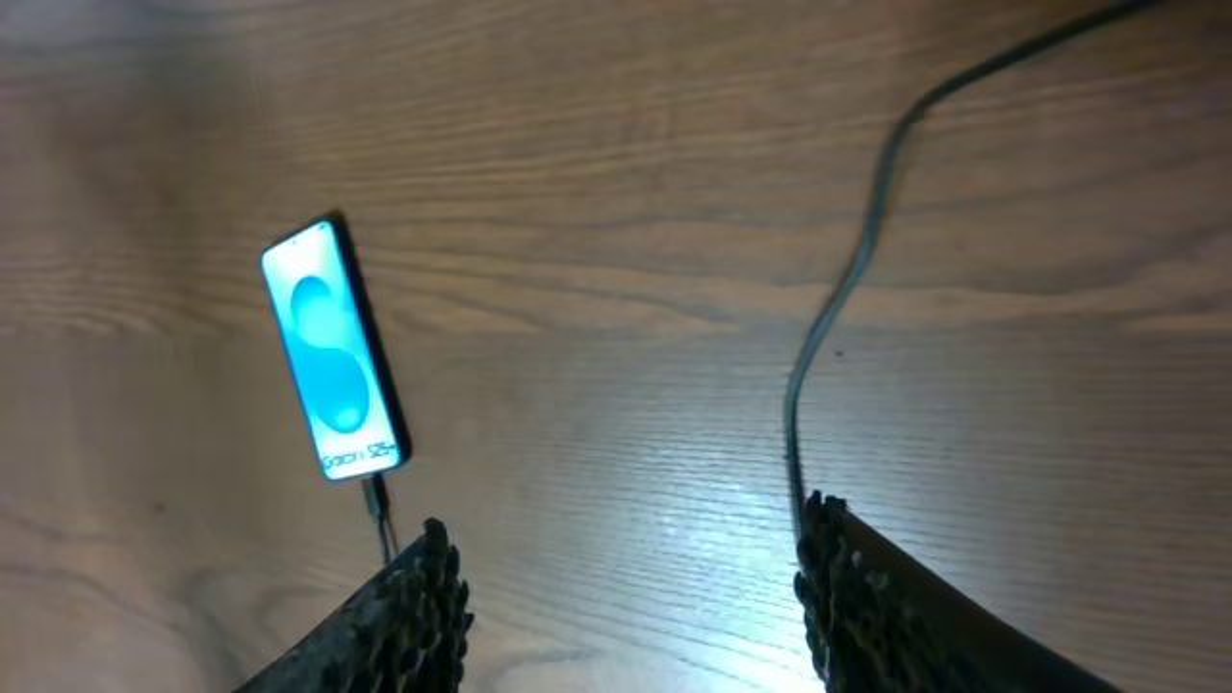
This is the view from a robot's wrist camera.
how far away is the phone from the camera in this shot
[1] 0.22 m [2] 0.67 m [3] 0.38 m
3
What's the overall length of the phone?
[1] 0.23 m [2] 0.15 m [3] 0.10 m
2
